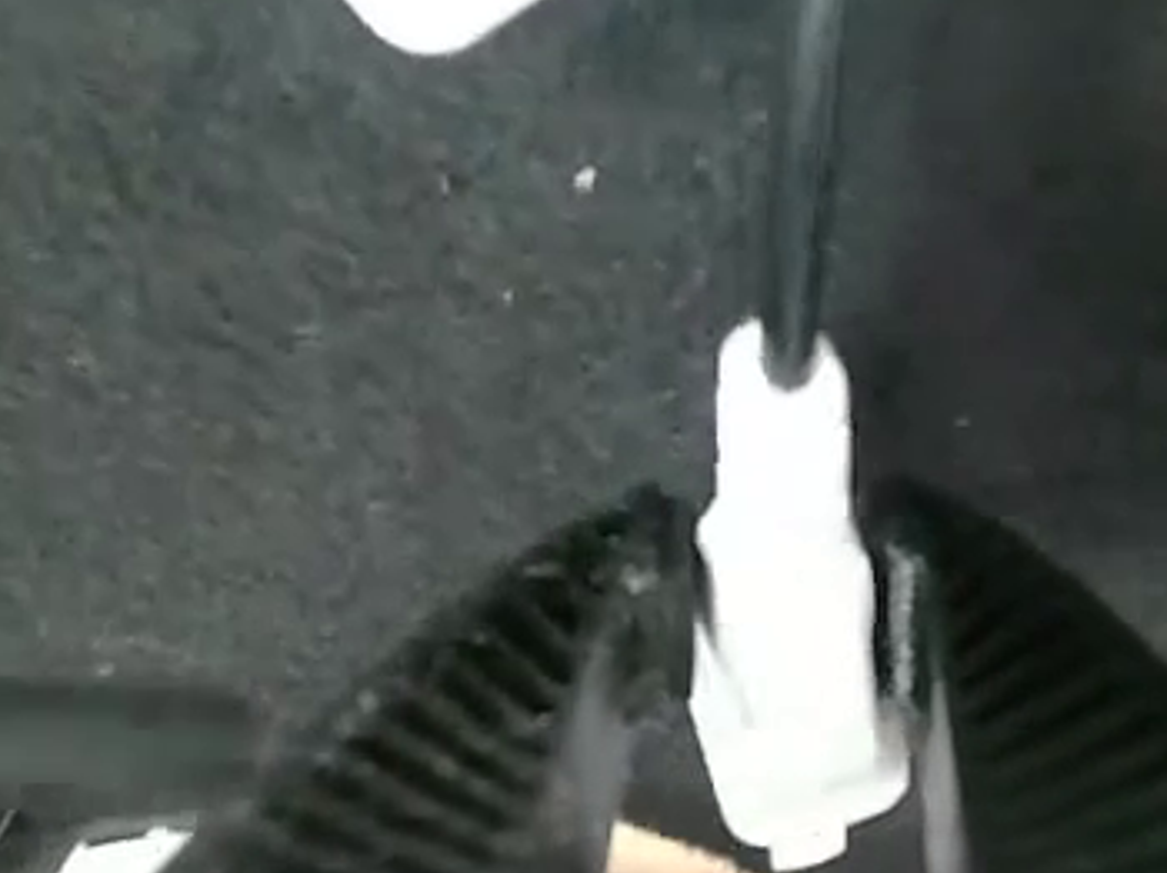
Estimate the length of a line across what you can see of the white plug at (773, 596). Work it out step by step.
Real size ≈ 1.3 cm
Edges: (708, 607), (876, 580)
Size in the image = √((876 − 708)² + (607 − 580)²) = 170 px
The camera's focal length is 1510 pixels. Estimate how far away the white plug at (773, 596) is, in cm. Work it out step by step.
Distance from the camera = focal length × real size ÷ size in the image = 1510 × 1.3 ÷ 170 = 11.5 cm
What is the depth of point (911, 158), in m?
0.112
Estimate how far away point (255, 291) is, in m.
0.129
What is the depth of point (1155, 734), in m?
0.097
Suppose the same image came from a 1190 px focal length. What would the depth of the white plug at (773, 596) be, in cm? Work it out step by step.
Distance from the camera = focal length × real size ÷ size in the image = 1190 × 1.3 ÷ 170 = 9.1 cm
